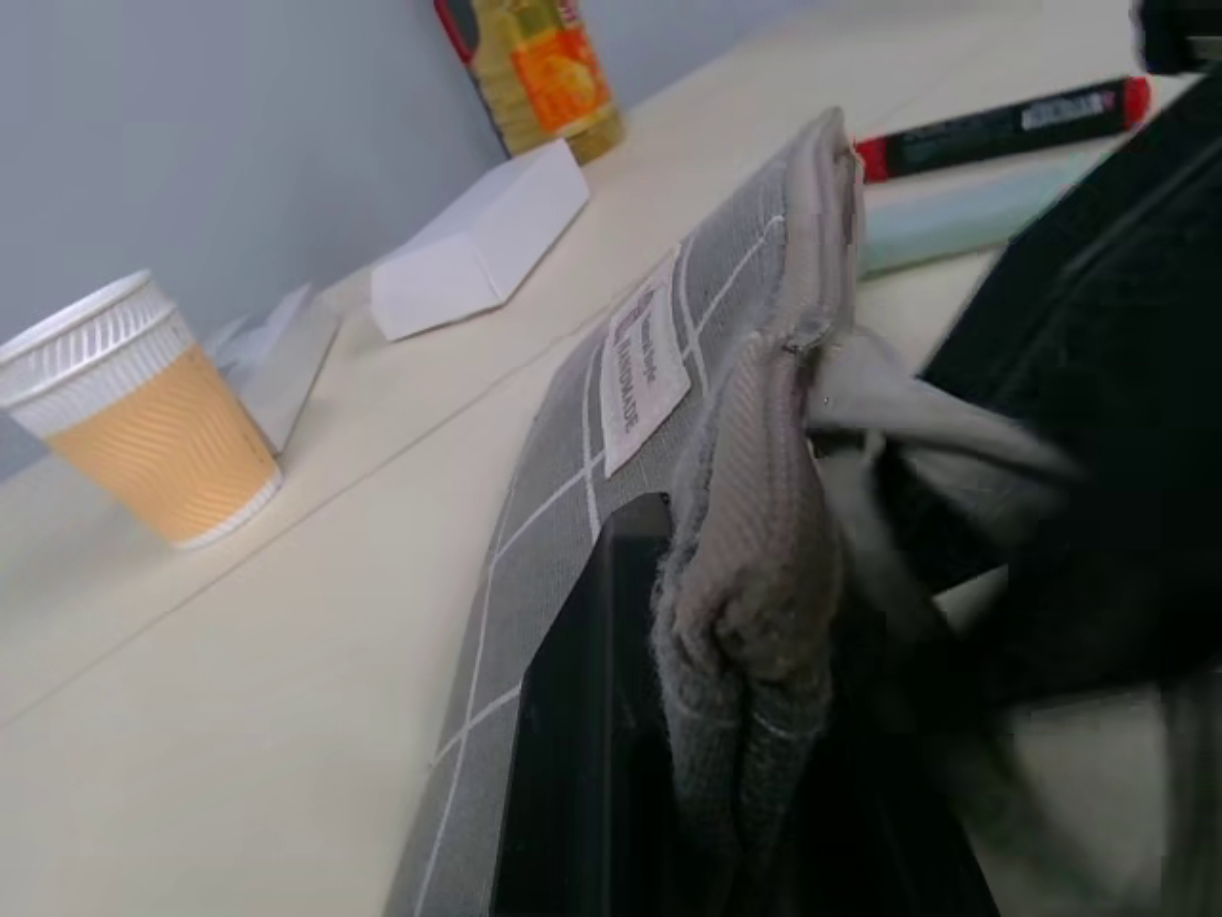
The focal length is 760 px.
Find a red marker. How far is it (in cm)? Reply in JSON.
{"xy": [1100, 109], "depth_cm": 26.6}
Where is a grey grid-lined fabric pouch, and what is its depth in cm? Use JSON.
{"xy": [739, 297], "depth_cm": 12.8}
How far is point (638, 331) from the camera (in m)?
0.15
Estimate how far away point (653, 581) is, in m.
0.07
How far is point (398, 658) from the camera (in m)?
0.19
